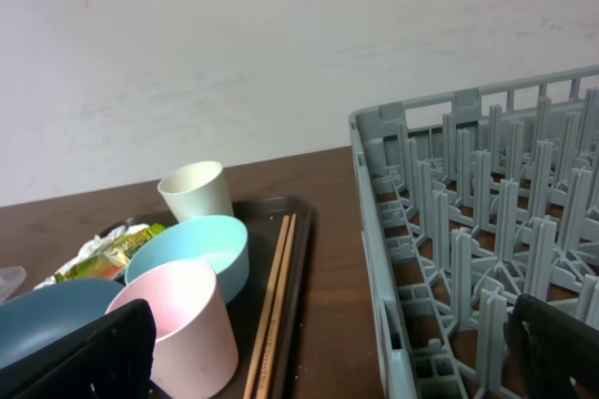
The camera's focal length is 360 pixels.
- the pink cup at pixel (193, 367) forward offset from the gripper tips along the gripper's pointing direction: 0.09 meters
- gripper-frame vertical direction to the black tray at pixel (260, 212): Down
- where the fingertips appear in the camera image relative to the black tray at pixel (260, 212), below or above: Below
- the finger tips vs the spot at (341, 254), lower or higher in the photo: Lower
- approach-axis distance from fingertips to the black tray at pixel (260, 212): 0.35 meters
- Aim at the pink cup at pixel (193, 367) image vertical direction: Down
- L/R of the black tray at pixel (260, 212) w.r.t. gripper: Left
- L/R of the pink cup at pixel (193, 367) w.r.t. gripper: Left
